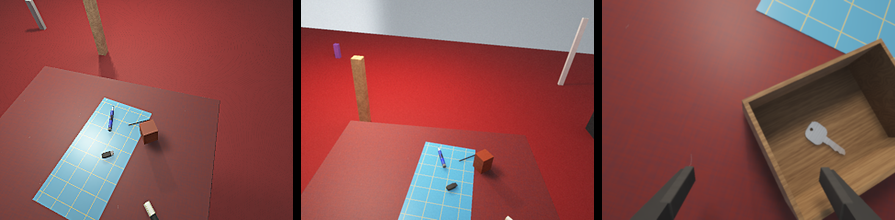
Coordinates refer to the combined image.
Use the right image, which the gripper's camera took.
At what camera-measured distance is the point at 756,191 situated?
16.4 cm

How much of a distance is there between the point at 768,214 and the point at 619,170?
0.530ft

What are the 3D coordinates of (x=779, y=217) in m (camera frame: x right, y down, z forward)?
(0.034, 0.115, 0.160)

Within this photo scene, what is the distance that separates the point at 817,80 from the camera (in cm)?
18.4

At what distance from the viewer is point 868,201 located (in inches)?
6.44

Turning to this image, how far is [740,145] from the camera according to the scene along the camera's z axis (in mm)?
172

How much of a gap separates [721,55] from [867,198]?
24.1 cm

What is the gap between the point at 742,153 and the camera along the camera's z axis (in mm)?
170

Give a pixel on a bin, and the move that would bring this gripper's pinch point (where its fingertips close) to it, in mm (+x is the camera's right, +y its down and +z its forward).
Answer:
(851,118), offset (120, -37, 65)

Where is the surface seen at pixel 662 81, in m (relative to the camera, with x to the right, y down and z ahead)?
(-0.098, -0.032, 0.182)

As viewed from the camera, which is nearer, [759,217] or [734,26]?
[759,217]

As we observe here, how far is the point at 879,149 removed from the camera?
157 mm

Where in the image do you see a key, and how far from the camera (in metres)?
(821, 136), 0.169 metres

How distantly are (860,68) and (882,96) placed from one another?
40 millimetres

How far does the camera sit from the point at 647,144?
6.70 inches

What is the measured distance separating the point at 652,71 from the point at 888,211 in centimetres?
31.7

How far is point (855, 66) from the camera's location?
176 millimetres

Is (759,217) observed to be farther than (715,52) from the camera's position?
No
